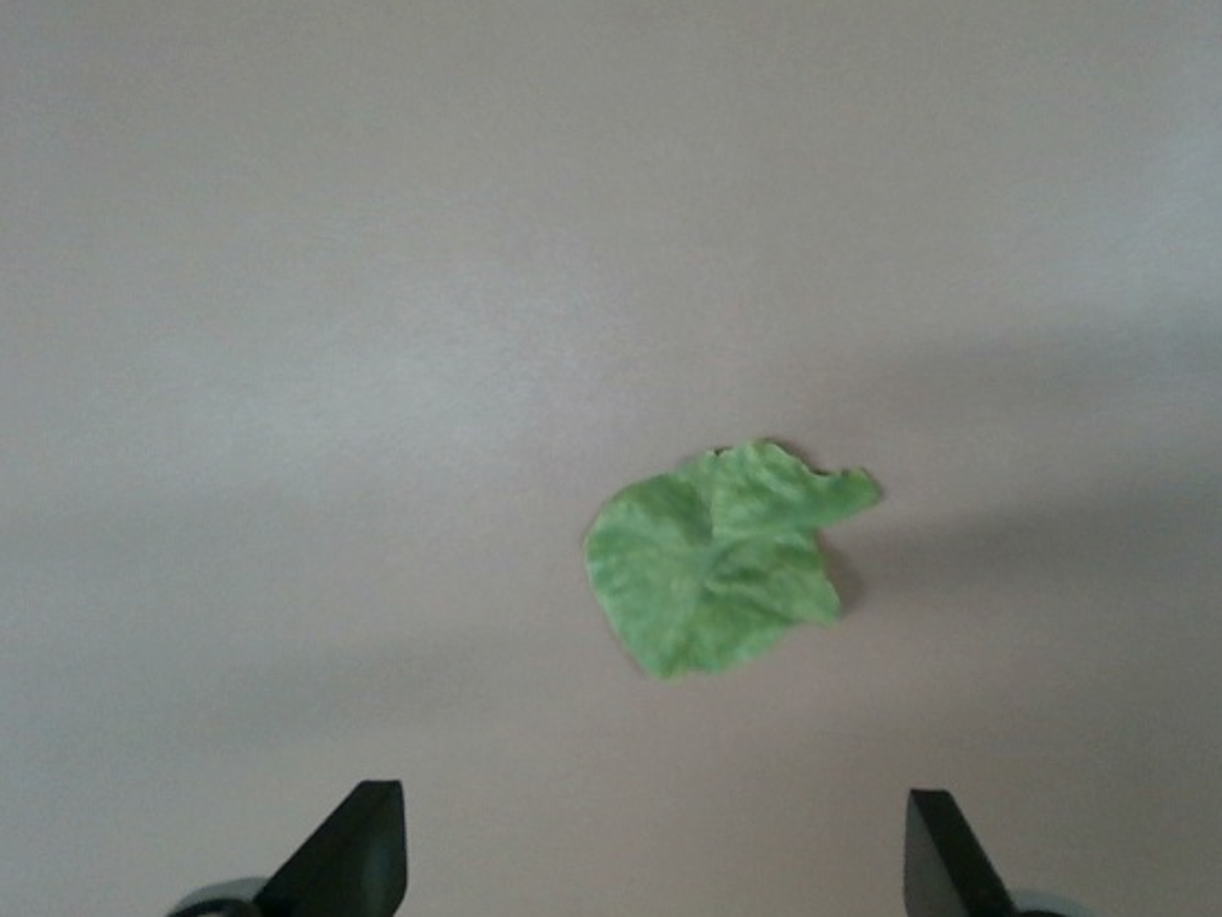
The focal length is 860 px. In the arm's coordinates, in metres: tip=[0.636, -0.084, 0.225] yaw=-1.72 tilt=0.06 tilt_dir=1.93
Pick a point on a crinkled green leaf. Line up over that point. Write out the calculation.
Crinkled green leaf: at (706, 564)
Going straight down, the gripper lands at: (713, 590)
Gap right in the image ≈ -0.004 m
Gap up in the image ≈ 0.012 m
Image right, in the arm's axes = (cos(yaw), sin(yaw)) = (cos(-1.72), sin(-1.72)) = (-0.149, -0.989)
Image up, in the arm's axes = (-sin(yaw), cos(yaw)) = (0.989, -0.149)
Move = gap right * image right + gap up * image up = -0.004 * (-0.149, -0.989) + 0.012 * (0.989, -0.149) = (0.012, 0.002) m
Target = tip + move = (0.636, -0.084) + (0.012, 0.002) = (0.648, -0.082) m
Distance to move = sqrt(0.012^2 + 0.002^2) = 0.012 m
Lined up already (within 0.02 m)? 0.012 < 0.02, so yes
